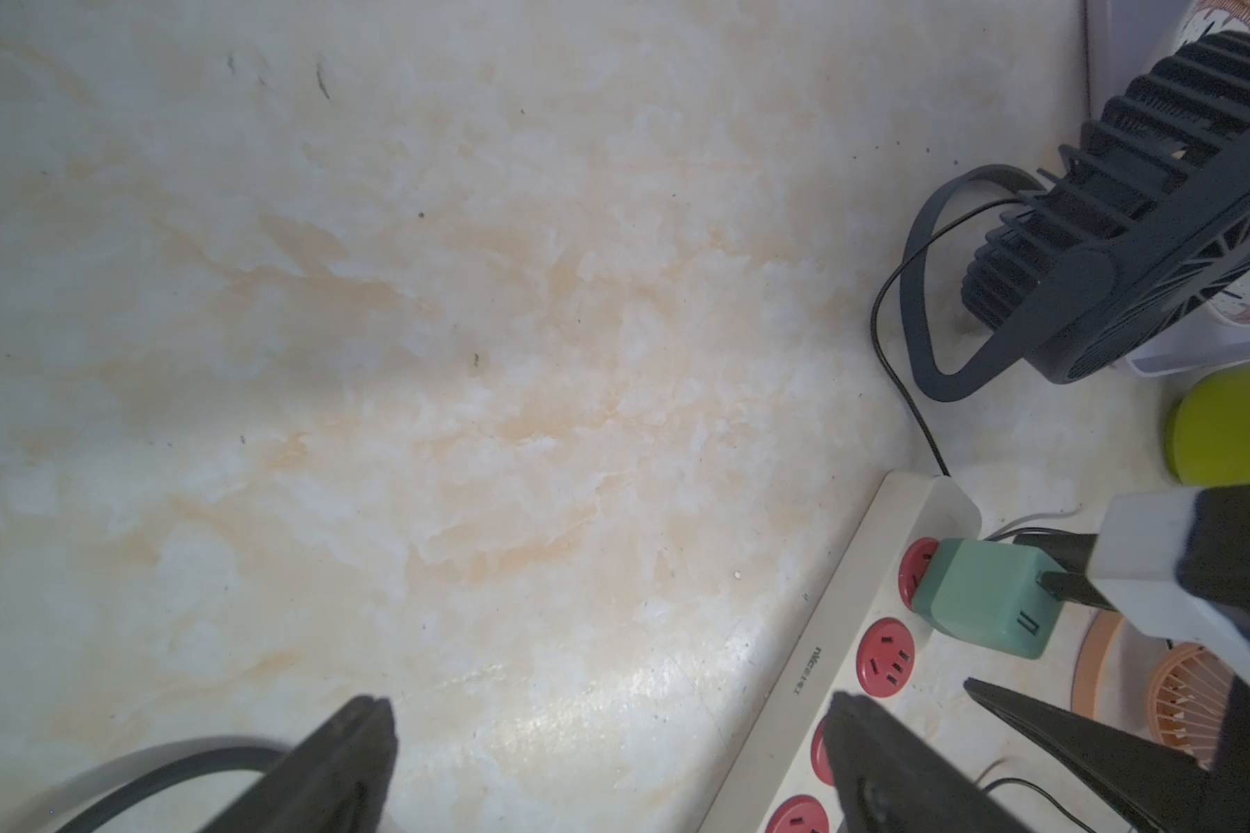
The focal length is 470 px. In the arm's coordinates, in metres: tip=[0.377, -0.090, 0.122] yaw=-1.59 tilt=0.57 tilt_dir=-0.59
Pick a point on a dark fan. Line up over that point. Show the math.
Dark fan: pixel (1121, 248)
Where the gripper would land: (508, 567)
Gap right in the picture ~ 0.220 m
Gap up in the picture ~ 0.118 m
Picture right, in the arm's axes = (cos(yaw), sin(yaw)) = (cos(-1.59), sin(-1.59)) = (-0.019, -1.000)
Picture up, in the arm's axes = (-sin(yaw), cos(yaw)) = (1.000, -0.019)
Move = gap right * picture right + gap up * picture up = 0.220 * (-0.019, -1.000) + 0.118 * (1.000, -0.019) = (0.114, -0.222) m
Target = tip + move = (0.377, -0.090) + (0.114, -0.222) = (0.491, -0.312) m
Distance to move = sqrt(0.114**2 + (-0.222)**2) = 0.250 m
Lined up to begin with (within 0.02 m)? 0.250 >= 0.02, so no
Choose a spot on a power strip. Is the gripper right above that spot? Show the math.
Power strip: pixel (777, 794)
Where the gripper would land: (508, 567)
Gap right in the picture ~ 0.117 m
Gap up in the picture ~ -0.101 m
Picture right, in the arm's axes = (cos(yaw), sin(yaw)) = (cos(-1.59), sin(-1.59)) = (-0.019, -1.000)
Picture up, in the arm's axes = (-sin(yaw), cos(yaw)) = (1.000, -0.019)
Move = gap right * picture right + gap up * picture up = 0.117 * (-0.019, -1.000) + (-0.101) * (1.000, -0.019) = (-0.103, -0.115) m
Target = tip + move = (0.377, -0.090) + (-0.103, -0.115) = (0.274, -0.205) m
Distance to move = sqrt((-0.103)**2 + (-0.115)**2) = 0.154 m
Lined up (within 0.02 m)? 0.154 >= 0.02, so no
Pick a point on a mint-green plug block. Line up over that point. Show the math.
Mint-green plug block: pixel (982, 600)
Where the gripper would land: (508, 567)
Gap right in the picture ~ 0.202 m
Gap up in the picture ~ -0.018 m
Picture right, in the arm's axes = (cos(yaw), sin(yaw)) = (cos(-1.59), sin(-1.59)) = (-0.019, -1.000)
Picture up, in the arm's axes = (-sin(yaw), cos(yaw)) = (1.000, -0.019)
Move = gap right * picture right + gap up * picture up = 0.202 * (-0.019, -1.000) + (-0.018) * (1.000, -0.019) = (-0.022, -0.202) m
Target = tip + move = (0.377, -0.090) + (-0.022, -0.202) = (0.355, -0.292) m
Distance to move = sqrt((-0.022)**2 + (-0.202)**2) = 0.203 m
Lined up to begin with (within 0.02 m)? 0.203 >= 0.02, so no
